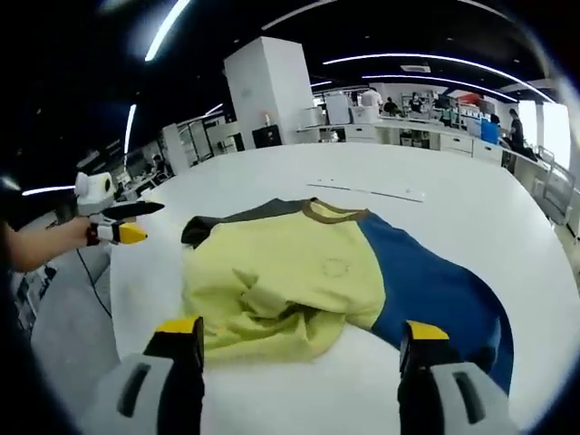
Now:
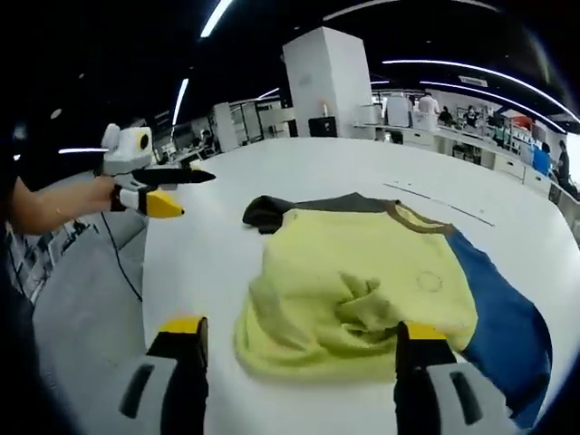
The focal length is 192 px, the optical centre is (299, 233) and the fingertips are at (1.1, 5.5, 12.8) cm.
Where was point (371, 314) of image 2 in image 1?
[258, 302]
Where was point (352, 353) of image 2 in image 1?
[255, 336]
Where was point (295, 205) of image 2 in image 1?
[222, 220]
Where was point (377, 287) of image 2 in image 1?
[258, 280]
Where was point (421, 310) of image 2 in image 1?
[322, 295]
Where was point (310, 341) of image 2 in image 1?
[220, 328]
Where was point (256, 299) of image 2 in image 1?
[186, 303]
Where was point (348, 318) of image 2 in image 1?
[247, 308]
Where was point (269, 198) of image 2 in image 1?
[200, 217]
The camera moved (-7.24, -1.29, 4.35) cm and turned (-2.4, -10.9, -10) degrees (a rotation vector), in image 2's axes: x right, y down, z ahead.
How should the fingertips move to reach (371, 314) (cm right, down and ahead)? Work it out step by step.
Same point in image 1: (258, 302)
Lens distortion: too large to triangulate
Depth by eye ≈ 13.6 cm
Right of the camera ≈ 5.8 cm
Down from the camera ≈ 6.5 cm
Offset = (right, down, depth) - fingertips = (5.8, 6.5, 13.6) - (1.1, 5.5, 12.8) = (4.7, 1.0, 0.8) cm
Between the fingers? maybe
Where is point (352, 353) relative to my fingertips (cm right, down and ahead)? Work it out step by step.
Same point in image 1: (255, 336)
Lens distortion: too large to triangulate
Depth by eye ≈ 13.8 cm
Right of the camera ≈ 4.6 cm
Down from the camera ≈ 10.4 cm
Offset = (right, down, depth) - fingertips = (4.6, 10.4, 13.8) - (1.1, 5.5, 12.8) = (3.5, 4.9, 1.0) cm
Between the fingers? no
